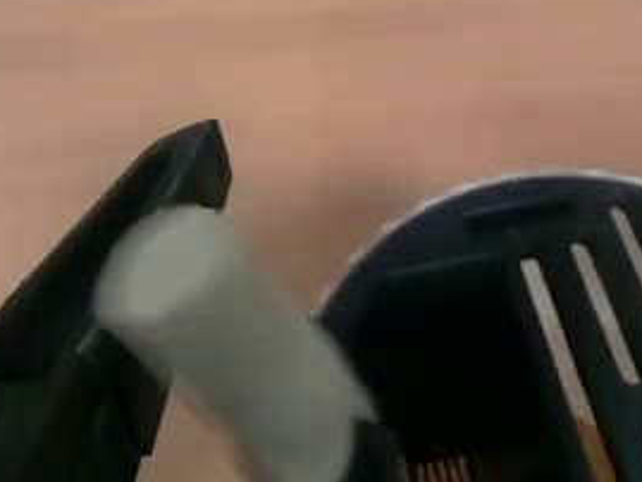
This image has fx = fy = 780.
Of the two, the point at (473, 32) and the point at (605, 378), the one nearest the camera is the point at (605, 378).
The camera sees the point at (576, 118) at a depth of 46.4 cm.
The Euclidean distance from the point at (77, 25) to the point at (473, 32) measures 26.3 cm.
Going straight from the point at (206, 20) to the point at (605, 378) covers 42.7 cm.
